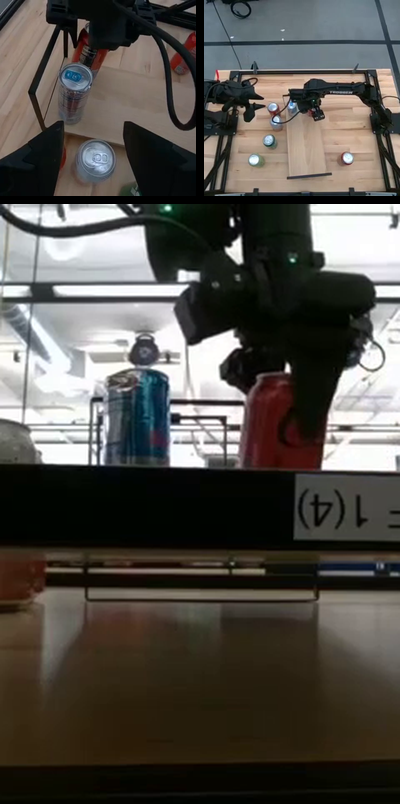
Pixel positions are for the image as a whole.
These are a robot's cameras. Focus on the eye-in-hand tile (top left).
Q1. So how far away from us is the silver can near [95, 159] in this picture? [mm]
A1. Approximately 266mm

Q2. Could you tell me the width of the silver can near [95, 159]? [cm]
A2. Approximately 6.1cm

